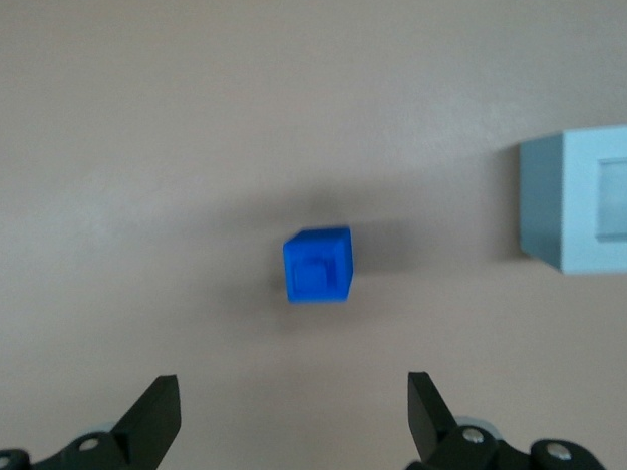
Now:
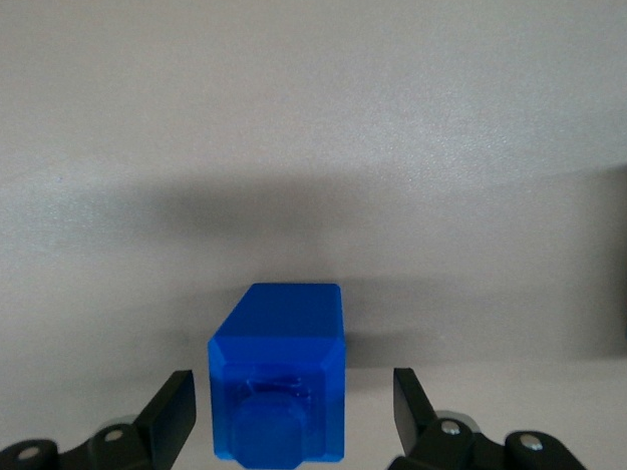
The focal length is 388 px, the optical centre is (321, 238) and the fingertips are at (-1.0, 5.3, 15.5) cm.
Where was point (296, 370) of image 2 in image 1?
[322, 254]
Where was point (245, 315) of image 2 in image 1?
[298, 238]
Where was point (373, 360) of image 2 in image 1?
[371, 269]
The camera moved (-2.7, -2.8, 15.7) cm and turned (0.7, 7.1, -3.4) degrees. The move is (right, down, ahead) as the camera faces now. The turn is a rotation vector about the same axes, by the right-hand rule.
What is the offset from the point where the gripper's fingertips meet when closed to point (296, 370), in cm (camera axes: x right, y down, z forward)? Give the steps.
Match in image 1: (322, 254)
Lens distortion: small
With the camera's turn undone = (322, 254) rotated by (-0.7, -7.1, 3.4) degrees = (273, 257)
Shift in y = 257 - 370 = -113 px
Pixels from centre = 257 - 238 = 19 px
Depth = (focal length * move down - pixels from centre * move ahead) / shift = (388 * (-2.8) - 19 * 15.7) / (-113) = (-1086.4 - 298.3) / (-113) = -1384.7 / (-113) = 12.3 cm
Right of the camera = (x - centre x) * depth / focal length = (296 - 321) * 12.3 / 388 = -0.8 cm
Down from the camera = (y - centre y) * depth / focal length = (370 - 238) * 12.3 / 388 = 4.2 cm
From the fingertips = (right, down, depth) - fingertips = (-0.8, 4.2, 12.3) - (-1.0, 5.3, 15.5) = (0.2, -1.1, -3.2) cm
Is that point where the fingertips would close? maybe
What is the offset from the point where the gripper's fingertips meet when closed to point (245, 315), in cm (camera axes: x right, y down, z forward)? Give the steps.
Match in image 1: (298, 238)
Lens distortion: small
With the camera's turn undone = (298, 238) rotated by (-0.7, -7.1, 3.4) degrees = (249, 240)
Shift in y = 240 - 315 = -75 px
Pixels from centre = 240 - 238 = 2 px
Depth = (focal length * move down - pixels from centre * move ahead) / shift = (388 * (-2.8) - 2 * 15.7) / (-75) = (-1086.4 - 31.4) / (-75) = -1117.8 / (-75) = 14.9 cm
Right of the camera = (x - centre x) * depth / focal length = (245 - 321) * 14.9 / 388 = -2.9 cm
Down from the camera = (y - centre y) * depth / focal length = (315 - 238) * 14.9 / 388 = 3.0 cm
From the fingertips = (right, down, depth) - fingertips = (-2.9, 3.0, 14.9) - (-1.0, 5.3, 15.5) = (-1.9, -2.3, -0.6) cm
Is that point where the fingertips would close? no
